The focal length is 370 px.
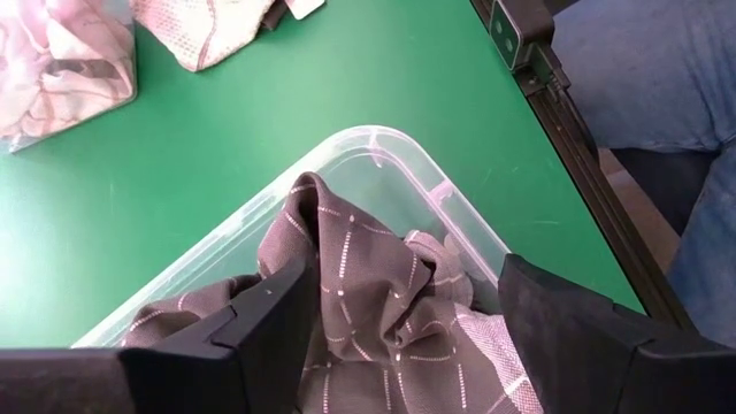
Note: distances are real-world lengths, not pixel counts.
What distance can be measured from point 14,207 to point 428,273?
50.5 centimetres

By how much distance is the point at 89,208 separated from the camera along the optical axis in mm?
393

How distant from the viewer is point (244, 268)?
0.625ft

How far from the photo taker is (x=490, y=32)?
1.026ft

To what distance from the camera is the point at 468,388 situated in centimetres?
15.3

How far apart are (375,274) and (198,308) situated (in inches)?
3.38

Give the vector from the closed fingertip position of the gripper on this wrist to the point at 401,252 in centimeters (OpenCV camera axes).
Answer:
(0.3, -0.1, 5.5)

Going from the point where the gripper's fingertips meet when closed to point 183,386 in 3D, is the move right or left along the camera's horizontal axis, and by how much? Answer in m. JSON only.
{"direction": "left", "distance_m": 0.033}

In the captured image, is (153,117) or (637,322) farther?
(153,117)

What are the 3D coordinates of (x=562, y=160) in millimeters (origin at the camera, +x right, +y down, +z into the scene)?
(146, -39, 283)

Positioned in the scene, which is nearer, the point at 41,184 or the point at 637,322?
the point at 637,322

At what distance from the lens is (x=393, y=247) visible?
16.5 centimetres

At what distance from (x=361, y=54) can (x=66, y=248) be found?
36.7 cm

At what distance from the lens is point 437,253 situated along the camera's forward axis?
0.617 feet

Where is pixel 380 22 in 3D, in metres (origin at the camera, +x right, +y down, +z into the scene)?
(0.008, -0.182, 0.357)

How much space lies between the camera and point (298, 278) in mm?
87

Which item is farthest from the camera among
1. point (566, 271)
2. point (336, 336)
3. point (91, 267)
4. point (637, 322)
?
point (91, 267)

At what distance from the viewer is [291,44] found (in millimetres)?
378

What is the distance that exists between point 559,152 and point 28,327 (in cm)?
52.8

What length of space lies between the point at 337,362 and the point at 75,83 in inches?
16.92

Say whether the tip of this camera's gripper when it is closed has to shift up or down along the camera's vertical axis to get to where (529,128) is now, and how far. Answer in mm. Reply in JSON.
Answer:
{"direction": "up", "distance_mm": 85}

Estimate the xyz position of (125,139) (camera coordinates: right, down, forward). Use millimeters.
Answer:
(-269, -78, 404)

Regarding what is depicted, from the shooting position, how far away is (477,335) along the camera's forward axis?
5.69 inches

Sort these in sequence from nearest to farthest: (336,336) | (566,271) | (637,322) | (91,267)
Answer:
1. (637,322)
2. (336,336)
3. (566,271)
4. (91,267)

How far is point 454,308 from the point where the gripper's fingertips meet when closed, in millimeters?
60

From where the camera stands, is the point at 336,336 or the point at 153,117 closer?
the point at 336,336

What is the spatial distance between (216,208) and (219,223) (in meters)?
0.016
